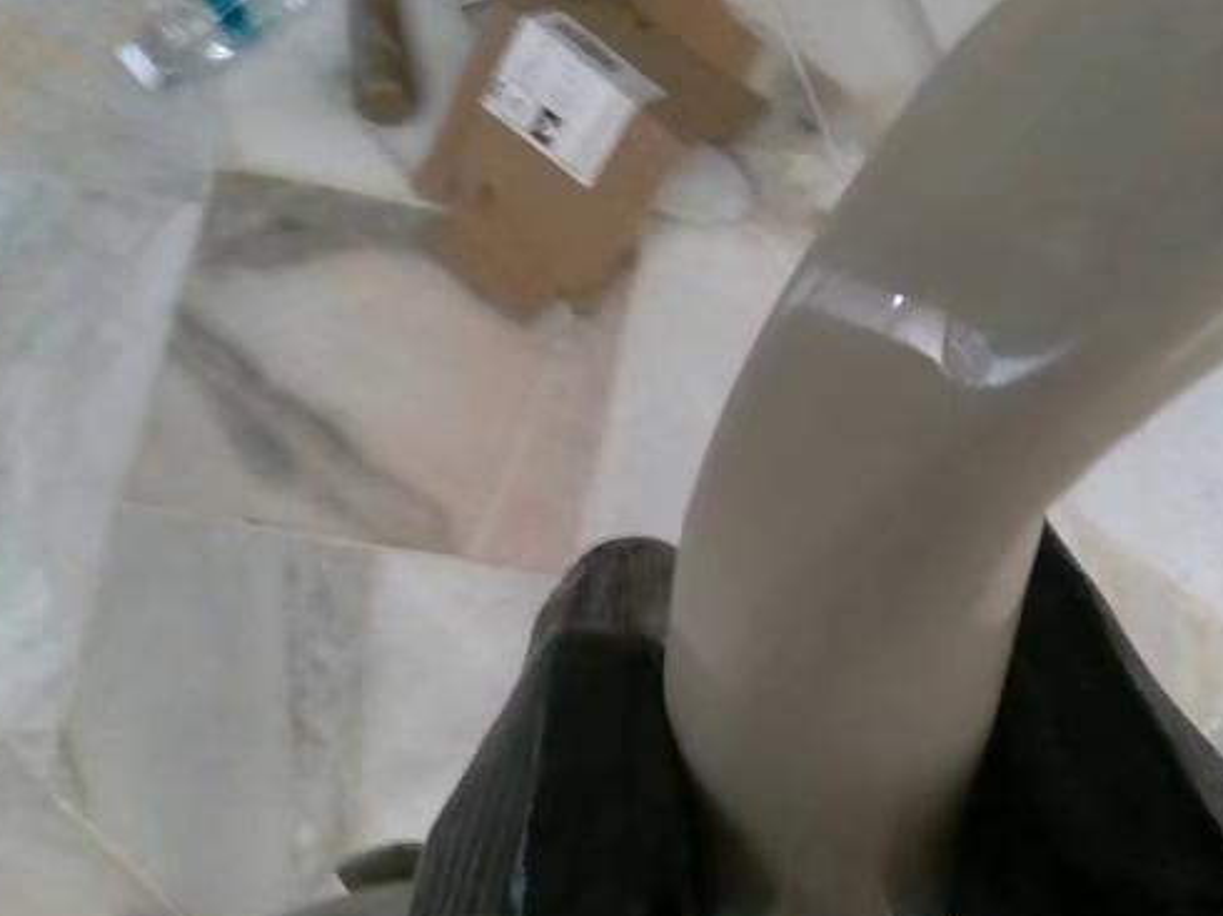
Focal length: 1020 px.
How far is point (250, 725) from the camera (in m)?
0.682
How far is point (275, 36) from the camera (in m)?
0.757
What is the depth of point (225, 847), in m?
0.671
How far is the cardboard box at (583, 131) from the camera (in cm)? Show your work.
Actual span ~ 15.7 cm
Edges: (480, 42), (654, 193)
Apparent span = sqrt((654 - 480)**2 + (193 - 42)**2) = 230 px
Depth = focal length * actual span / apparent span = 1020 * 15.7 / 230 = 69.6 cm
